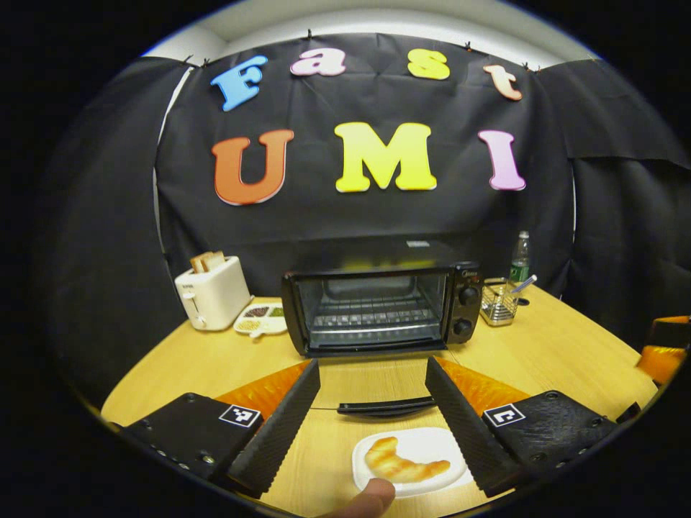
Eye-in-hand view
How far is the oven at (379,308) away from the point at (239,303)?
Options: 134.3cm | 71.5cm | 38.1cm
38.1cm

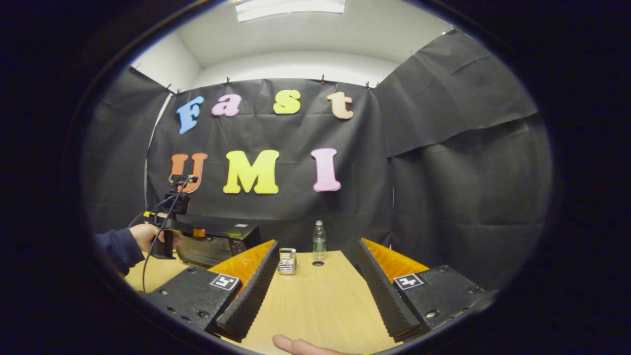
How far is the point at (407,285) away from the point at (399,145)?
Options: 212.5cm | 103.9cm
103.9cm

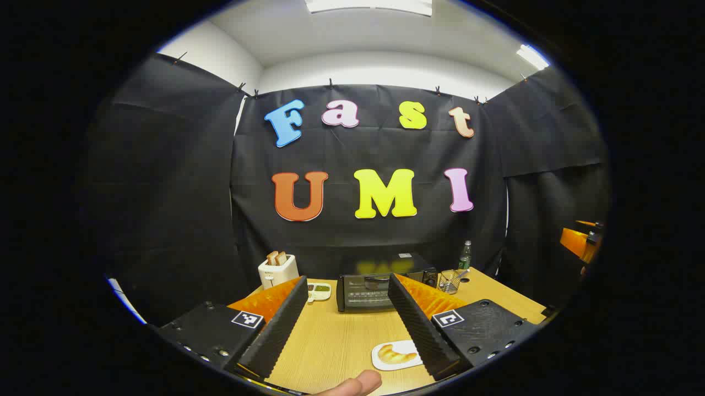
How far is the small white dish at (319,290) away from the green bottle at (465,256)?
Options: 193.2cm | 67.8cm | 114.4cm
67.8cm

